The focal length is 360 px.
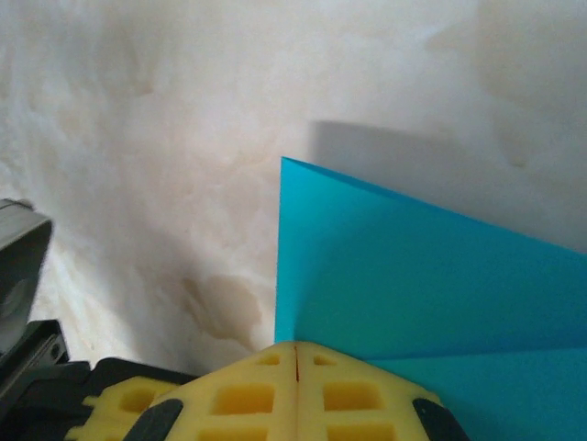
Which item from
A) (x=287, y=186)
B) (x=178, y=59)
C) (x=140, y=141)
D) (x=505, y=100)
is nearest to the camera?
(x=505, y=100)

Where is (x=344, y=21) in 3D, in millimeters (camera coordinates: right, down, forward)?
(10, -39, 69)

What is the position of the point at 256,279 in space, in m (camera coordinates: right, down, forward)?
(-0.011, 0.016, 0.106)

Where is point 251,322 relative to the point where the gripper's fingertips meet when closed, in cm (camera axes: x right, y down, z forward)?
(-1.4, -0.5, 2.0)

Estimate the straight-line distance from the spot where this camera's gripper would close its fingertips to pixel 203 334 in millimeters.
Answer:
54

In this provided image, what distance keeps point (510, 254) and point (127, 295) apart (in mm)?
163

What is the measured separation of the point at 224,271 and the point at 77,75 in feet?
0.338

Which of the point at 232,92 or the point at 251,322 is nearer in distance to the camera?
the point at 232,92

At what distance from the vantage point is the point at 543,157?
0.179 ft

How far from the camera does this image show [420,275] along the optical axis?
0.210ft

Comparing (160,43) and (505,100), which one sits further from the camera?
(160,43)

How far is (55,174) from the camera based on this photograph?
0.620 ft

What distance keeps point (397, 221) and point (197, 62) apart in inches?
2.78

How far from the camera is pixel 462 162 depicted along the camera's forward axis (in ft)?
0.204

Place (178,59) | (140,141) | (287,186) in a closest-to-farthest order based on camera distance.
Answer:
(287,186), (178,59), (140,141)

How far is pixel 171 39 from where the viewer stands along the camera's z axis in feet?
0.332

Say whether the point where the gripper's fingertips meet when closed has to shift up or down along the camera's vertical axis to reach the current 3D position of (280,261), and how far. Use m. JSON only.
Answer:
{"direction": "up", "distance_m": 0.027}

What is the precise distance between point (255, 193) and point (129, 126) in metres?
0.063

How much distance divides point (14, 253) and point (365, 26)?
0.093 m

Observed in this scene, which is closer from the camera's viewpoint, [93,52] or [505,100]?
[505,100]

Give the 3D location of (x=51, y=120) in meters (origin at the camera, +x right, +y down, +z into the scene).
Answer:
(-0.117, -0.050, 0.172)

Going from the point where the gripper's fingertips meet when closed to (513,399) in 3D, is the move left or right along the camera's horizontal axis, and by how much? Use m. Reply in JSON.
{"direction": "right", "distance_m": 0.036}

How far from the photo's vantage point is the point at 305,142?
0.082m

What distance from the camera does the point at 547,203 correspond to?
0.183 feet

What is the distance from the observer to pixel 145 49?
0.111 m

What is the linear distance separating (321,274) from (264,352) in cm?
2.3

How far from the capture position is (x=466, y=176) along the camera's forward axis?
0.205ft
